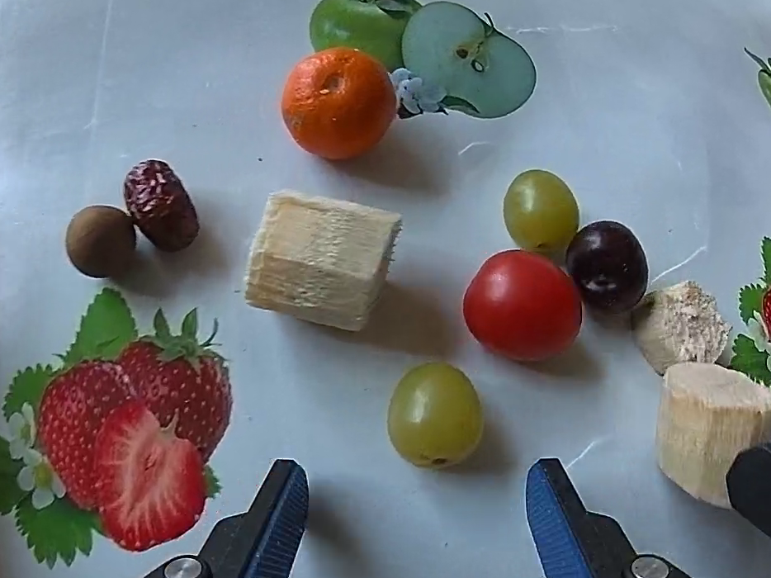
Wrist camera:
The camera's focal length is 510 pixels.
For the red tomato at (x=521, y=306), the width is 3.2 centimetres.
